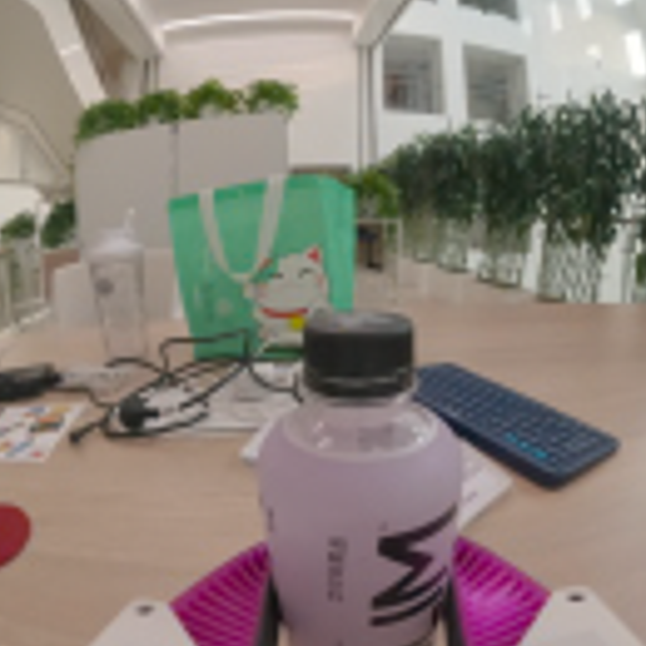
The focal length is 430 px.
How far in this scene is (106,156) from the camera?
2.682 m

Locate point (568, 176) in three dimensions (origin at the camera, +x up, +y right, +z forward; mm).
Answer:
(1023, 1590, 2429)

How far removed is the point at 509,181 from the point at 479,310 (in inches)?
103.18

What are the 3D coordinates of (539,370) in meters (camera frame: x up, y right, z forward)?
(-0.063, 0.311, 0.570)

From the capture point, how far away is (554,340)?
2.371 ft

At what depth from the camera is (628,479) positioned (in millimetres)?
284

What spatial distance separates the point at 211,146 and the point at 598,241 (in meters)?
2.658

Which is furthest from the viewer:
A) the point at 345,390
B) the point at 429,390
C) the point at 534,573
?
the point at 429,390

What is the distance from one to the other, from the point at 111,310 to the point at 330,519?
0.602 meters

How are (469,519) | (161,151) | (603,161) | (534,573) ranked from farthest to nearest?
(161,151) → (603,161) → (469,519) → (534,573)

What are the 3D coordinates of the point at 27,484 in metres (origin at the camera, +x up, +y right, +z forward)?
(-0.138, -0.281, 0.312)

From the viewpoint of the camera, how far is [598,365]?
1.906 feet

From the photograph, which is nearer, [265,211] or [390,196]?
[265,211]

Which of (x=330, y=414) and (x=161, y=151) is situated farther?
(x=161, y=151)

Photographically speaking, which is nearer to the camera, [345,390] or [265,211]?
[345,390]

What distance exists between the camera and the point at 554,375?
0.546 metres

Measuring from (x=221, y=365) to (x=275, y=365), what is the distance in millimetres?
87

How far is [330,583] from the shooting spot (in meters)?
0.091

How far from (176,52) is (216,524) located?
7.982 m

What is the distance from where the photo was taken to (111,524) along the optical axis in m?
0.271

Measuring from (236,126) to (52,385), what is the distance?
8.827ft

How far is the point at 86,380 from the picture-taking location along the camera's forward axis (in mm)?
550

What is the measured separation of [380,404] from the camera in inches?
3.72
